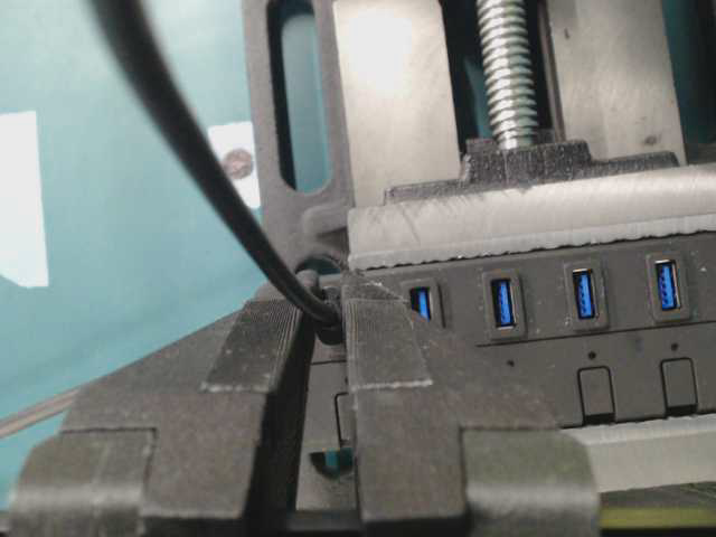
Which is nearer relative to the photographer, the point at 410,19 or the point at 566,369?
the point at 566,369

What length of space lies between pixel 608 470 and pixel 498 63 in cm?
11.3

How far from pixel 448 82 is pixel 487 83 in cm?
1.6

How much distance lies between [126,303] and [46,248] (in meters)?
0.04

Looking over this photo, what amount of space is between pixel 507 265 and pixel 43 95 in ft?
0.58

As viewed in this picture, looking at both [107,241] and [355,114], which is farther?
[107,241]

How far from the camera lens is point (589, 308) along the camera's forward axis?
186 mm

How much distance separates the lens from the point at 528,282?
0.19 m

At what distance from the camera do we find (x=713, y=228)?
18.6 cm

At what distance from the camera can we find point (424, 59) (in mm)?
219

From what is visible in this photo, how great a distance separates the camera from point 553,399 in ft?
0.61

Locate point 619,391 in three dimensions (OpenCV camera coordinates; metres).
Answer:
(0.067, 0.029, 0.183)

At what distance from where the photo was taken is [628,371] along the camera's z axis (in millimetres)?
184

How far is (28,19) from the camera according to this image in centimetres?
26.0

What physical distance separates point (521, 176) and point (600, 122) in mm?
38

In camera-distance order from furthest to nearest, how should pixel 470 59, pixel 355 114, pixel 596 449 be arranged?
pixel 470 59, pixel 355 114, pixel 596 449

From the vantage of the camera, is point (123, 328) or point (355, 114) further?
point (123, 328)

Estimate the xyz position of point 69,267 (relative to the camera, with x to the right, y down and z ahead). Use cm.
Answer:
(-9.9, -0.3, 25.3)

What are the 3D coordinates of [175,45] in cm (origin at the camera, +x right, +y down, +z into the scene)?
(-6.3, -8.2, 25.6)

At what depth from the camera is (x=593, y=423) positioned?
18.6cm

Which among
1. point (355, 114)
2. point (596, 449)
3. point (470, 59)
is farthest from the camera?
point (470, 59)

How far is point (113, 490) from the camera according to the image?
83 mm
